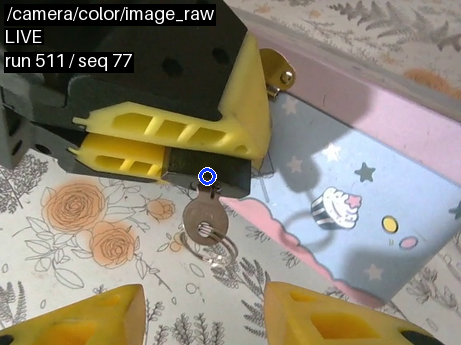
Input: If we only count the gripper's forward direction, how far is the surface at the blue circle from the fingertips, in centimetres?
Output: 2.6
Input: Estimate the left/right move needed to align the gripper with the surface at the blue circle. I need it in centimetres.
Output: right by 0.1
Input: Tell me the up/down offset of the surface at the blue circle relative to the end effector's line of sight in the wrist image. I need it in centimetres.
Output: up by 2.8
